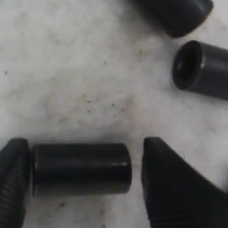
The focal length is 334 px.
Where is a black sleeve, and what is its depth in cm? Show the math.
Pixel: (81, 169)
Endpoints: (31, 170), (131, 168)
Size in pixels = √((131 − 31)² + (170 − 168)²) = 100 px
Real size ≈ 3.5 cm
Depth = focal length × real size / size in pixels = 334 × 3.5 / 100 = 11.7 cm
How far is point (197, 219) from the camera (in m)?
0.071
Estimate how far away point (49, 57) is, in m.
0.117
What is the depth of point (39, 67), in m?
0.118
